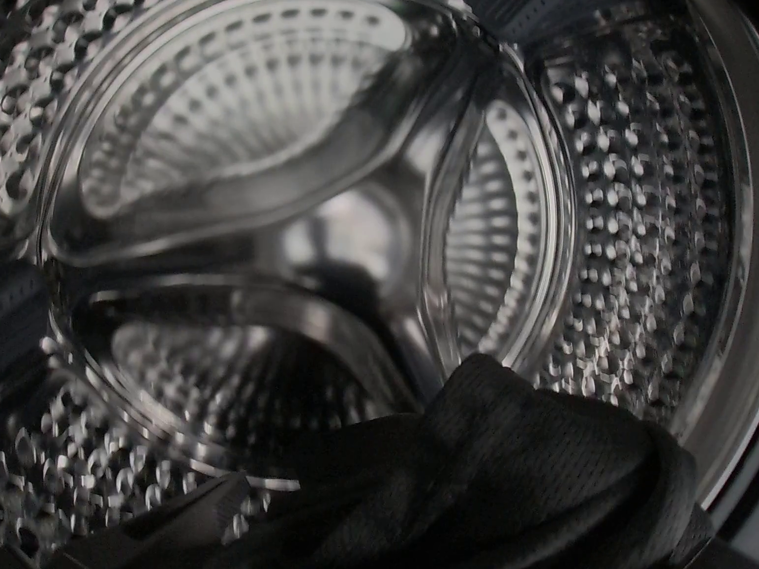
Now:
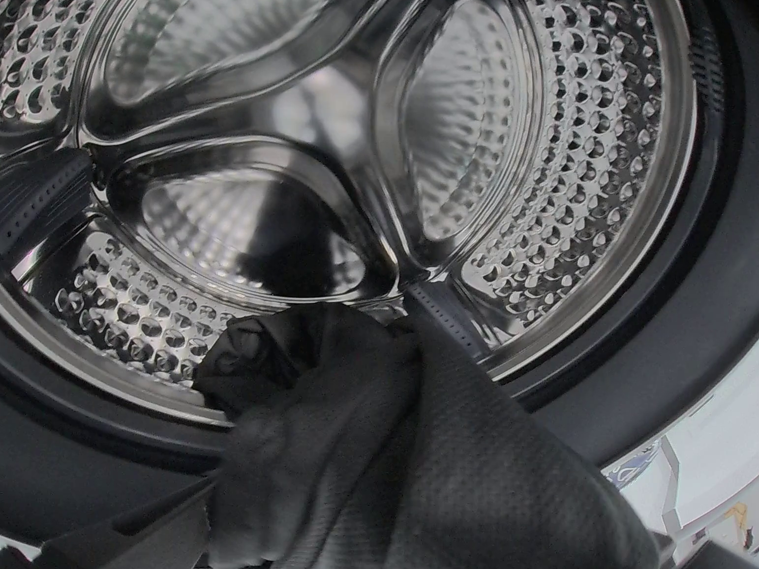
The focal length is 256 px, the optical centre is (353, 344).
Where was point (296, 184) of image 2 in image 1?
[310, 338]
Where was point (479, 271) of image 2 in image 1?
hidden
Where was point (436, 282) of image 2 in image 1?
hidden
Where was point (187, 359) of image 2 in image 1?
out of view
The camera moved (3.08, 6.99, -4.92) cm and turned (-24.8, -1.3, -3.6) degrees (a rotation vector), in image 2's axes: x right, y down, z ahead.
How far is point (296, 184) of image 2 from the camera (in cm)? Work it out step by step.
Same point in image 1: (310, 338)
Lens distortion: too large to triangulate
Estimated depth ≈ 22.2 cm
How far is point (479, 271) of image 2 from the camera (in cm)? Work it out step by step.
Same point in image 1: hidden, so can't triangulate
Estimated depth ≈ 28.1 cm
